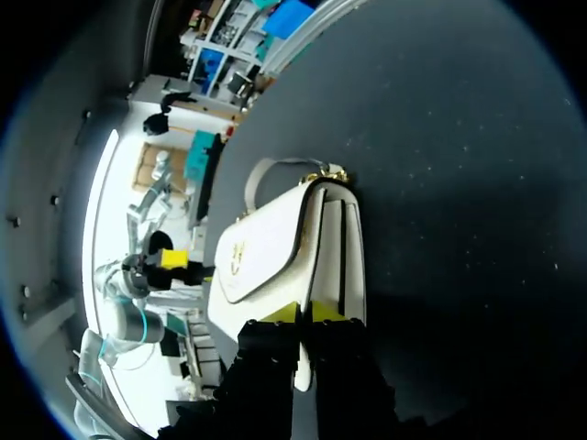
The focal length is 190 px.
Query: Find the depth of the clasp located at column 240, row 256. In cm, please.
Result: Measured from the camera, the clasp located at column 240, row 256 is 16.3 cm away.
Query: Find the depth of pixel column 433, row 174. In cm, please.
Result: Measured from the camera, pixel column 433, row 174 is 9.1 cm away.
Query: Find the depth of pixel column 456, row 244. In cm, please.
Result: Measured from the camera, pixel column 456, row 244 is 7.7 cm away.
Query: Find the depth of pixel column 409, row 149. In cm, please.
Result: Measured from the camera, pixel column 409, row 149 is 10.5 cm away.
